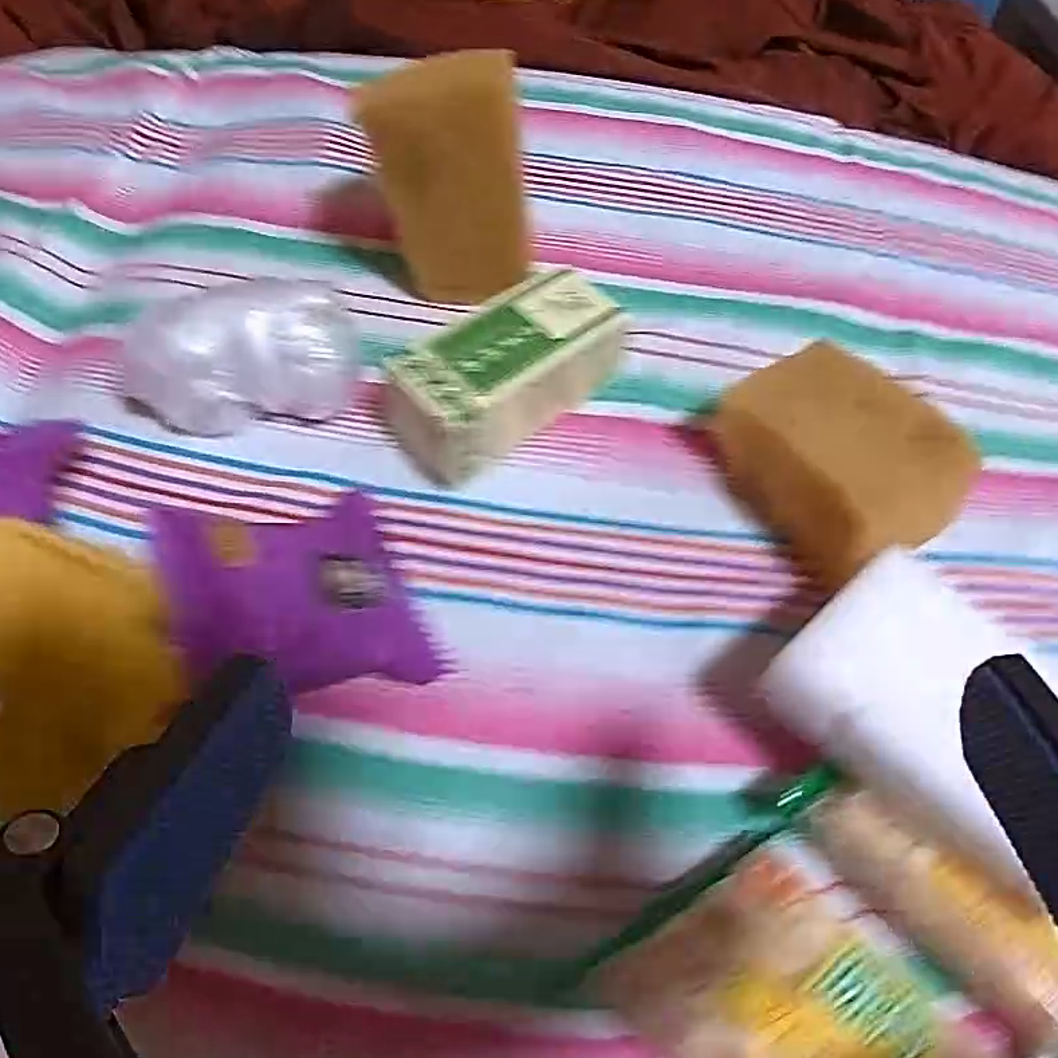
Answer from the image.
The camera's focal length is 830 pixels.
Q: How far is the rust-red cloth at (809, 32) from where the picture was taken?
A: 48.1 centimetres
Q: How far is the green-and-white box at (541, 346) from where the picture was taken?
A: 23.4 centimetres
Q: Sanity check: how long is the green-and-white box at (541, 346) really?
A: 7.5 centimetres
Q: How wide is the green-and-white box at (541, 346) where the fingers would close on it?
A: 3.8 centimetres
